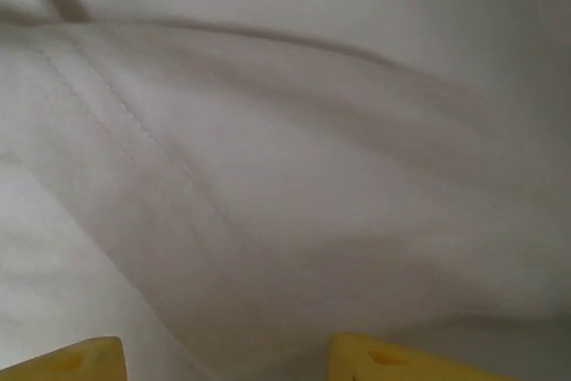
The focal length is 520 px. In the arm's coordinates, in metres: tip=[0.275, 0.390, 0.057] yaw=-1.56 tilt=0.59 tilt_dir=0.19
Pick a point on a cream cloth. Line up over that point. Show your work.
Cream cloth: at (230, 335)
Spot straight below the gripper: (242, 328)
Gap right in the picture ≈ -0.003 m
Gap up in the picture ≈ -0.002 m
Picture right, in the arm's axes = (cos(yaw), sin(yaw)) = (cos(-1.56), sin(-1.56)) = (0.011, -1.000)
Picture up, in the arm's axes = (-sin(yaw), cos(yaw)) = (1.000, 0.011)
Move = gap right × picture right + gap up × picture up = -0.003 × (0.011, -1.000) + (-0.002) × (1.000, 0.011) = (-0.002, 0.003) m
New position = tip + move = (0.275, 0.390) + (-0.002, 0.003) = (0.273, 0.393) m
Distance to move = √((-0.002)² + 0.003²) = 0.004 m
Lined up before moving (within 0.02 m)? 0.004 < 0.02, so yes
